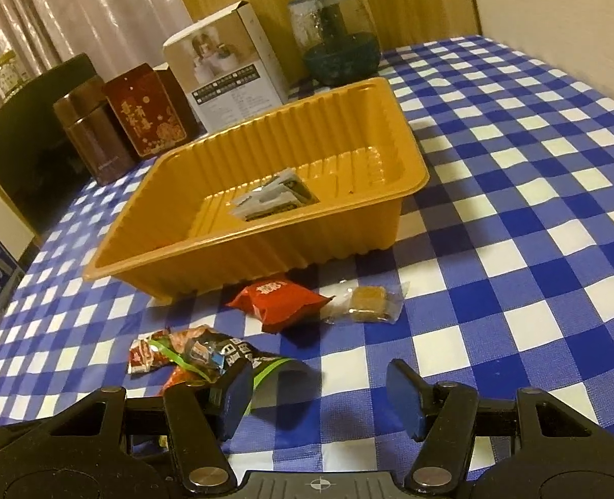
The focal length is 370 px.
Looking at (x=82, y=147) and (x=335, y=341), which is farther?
(x=82, y=147)

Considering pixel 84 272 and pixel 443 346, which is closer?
pixel 443 346

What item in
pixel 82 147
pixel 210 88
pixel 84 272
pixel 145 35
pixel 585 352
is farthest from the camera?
pixel 145 35

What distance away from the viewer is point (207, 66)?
1.690ft

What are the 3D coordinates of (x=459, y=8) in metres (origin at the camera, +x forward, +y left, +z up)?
(0.571, -0.280, 0.459)

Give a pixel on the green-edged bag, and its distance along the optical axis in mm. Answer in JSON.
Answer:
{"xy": [218, 356], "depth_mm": 210}

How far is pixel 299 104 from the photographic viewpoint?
37.2 centimetres

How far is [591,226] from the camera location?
0.209 metres

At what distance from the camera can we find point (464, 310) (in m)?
0.204

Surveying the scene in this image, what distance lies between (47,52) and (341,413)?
5.912ft

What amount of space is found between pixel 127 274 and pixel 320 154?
227 mm

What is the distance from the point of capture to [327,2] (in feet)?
1.569

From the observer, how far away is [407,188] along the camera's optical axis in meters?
0.202

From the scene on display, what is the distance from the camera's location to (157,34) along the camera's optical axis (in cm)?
130.5

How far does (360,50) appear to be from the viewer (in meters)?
0.526

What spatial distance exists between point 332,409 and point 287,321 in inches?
2.42

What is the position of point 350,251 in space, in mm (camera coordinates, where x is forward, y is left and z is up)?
(266, -30, -2)

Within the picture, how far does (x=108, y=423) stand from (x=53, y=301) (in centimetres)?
43.7
